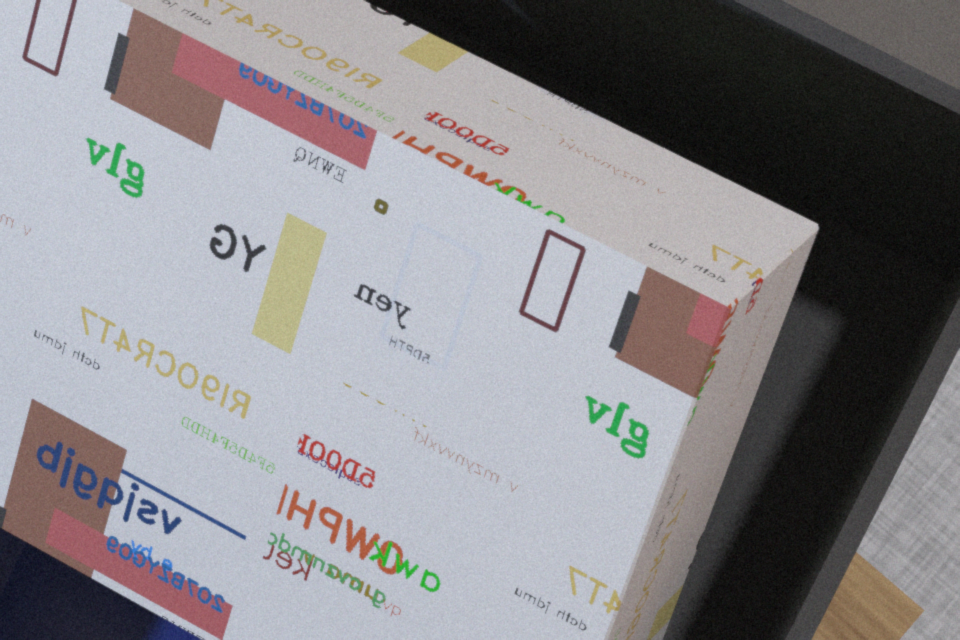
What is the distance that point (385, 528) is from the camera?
95.5 centimetres

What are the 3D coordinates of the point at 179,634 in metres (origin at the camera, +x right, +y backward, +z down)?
(-0.089, -1.074, 0.093)

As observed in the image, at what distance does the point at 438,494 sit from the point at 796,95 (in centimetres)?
19.0

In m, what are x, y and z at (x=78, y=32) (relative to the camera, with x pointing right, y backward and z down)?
(-0.105, -0.942, -0.075)

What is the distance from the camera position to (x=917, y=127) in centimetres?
102.8

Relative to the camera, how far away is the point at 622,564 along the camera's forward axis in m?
0.93

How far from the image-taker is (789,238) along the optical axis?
3.035 feet

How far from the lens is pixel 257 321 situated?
94.9 centimetres

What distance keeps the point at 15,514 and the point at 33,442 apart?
2.5 cm

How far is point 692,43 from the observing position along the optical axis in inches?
41.76

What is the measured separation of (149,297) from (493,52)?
0.802 ft

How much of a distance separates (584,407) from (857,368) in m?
0.26

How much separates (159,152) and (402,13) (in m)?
0.25

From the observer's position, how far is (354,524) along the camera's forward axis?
0.96 m

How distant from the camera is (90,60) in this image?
94.4 cm

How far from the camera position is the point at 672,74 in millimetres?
1100

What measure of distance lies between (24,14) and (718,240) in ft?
0.63

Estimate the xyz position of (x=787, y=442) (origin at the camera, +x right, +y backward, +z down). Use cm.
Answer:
(9.8, -114.9, 3.9)
